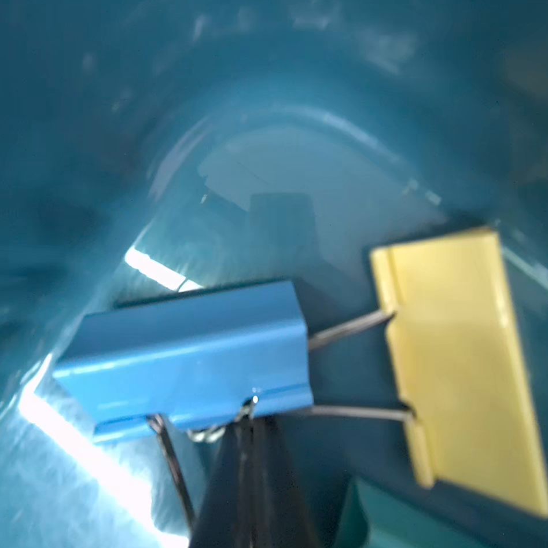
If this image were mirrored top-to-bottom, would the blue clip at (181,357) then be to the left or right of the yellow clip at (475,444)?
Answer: left
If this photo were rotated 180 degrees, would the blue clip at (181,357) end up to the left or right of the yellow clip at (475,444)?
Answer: right
